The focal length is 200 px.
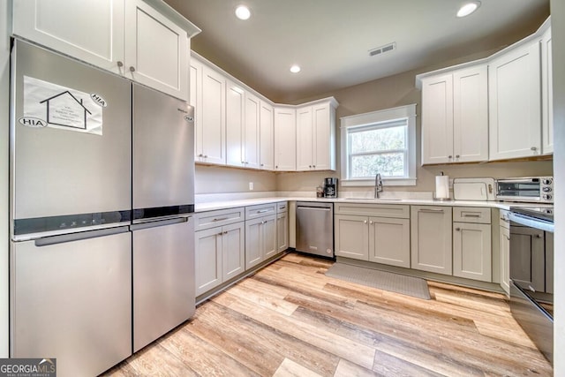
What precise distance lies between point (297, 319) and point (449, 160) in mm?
2551

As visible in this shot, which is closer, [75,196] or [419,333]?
[75,196]

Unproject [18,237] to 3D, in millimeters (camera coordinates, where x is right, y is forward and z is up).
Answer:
(-1196, 926, -220)

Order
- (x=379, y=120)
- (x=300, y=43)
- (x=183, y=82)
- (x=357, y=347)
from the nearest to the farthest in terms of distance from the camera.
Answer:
(x=357, y=347), (x=183, y=82), (x=300, y=43), (x=379, y=120)

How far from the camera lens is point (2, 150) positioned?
0.92 meters

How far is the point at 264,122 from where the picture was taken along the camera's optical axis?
10.8 feet

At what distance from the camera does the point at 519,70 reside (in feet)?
6.75

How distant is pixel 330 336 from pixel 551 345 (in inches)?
51.0

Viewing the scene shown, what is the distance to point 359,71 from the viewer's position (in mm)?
3047

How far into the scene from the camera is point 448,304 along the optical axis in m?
1.91

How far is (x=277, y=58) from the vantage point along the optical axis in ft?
9.04

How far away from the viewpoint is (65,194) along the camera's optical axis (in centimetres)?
104

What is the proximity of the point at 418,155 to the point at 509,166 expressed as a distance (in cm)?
92

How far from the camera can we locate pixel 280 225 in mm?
3111

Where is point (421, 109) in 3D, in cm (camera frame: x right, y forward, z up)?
(192, 282, 110)

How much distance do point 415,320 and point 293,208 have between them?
1971 mm

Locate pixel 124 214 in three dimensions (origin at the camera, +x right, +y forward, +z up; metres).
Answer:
(-0.98, 1.26, -0.16)

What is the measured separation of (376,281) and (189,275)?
6.60 feet

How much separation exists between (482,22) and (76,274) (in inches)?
158

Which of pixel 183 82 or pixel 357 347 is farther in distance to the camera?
pixel 183 82

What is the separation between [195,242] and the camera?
1831 millimetres

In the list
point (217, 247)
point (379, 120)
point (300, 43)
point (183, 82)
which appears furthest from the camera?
point (379, 120)

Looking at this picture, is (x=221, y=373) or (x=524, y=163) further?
(x=524, y=163)
